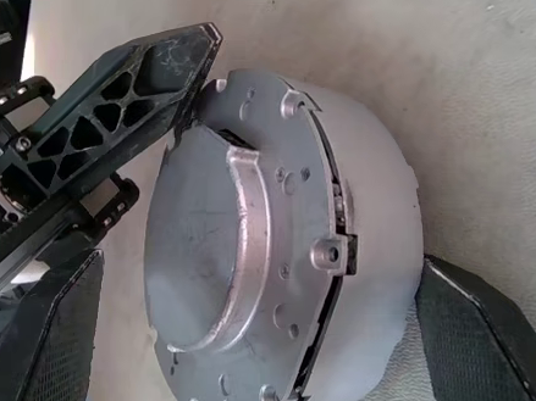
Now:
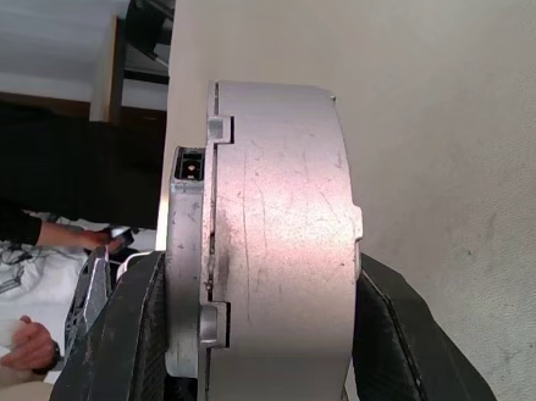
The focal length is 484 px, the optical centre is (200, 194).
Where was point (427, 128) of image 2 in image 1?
out of view
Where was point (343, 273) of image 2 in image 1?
moved
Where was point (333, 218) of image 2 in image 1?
moved
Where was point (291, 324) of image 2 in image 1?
moved
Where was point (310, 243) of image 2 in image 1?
moved
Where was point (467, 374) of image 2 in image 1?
on the gripper
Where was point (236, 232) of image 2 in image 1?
moved
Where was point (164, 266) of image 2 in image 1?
on the gripper
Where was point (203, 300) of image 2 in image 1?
on the gripper
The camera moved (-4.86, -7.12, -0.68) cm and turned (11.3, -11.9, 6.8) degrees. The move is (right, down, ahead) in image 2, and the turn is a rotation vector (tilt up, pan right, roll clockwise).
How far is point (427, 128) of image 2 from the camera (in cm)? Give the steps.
Same point in image 1: out of view, so can't triangulate
Depth ≈ 18.9 cm
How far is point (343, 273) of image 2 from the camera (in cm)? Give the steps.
Same point in image 1: it moved, so can't triangulate
Depth ≈ 7.9 cm
